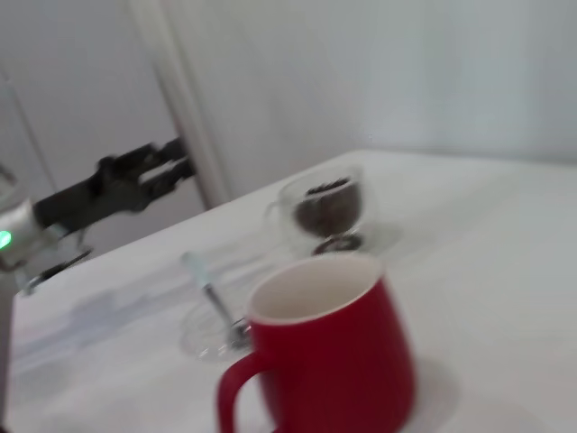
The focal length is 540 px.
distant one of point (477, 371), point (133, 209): point (133, 209)
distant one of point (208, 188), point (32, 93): point (208, 188)
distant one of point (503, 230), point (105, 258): point (105, 258)
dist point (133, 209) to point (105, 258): 12.3 inches
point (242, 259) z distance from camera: 25.3 inches
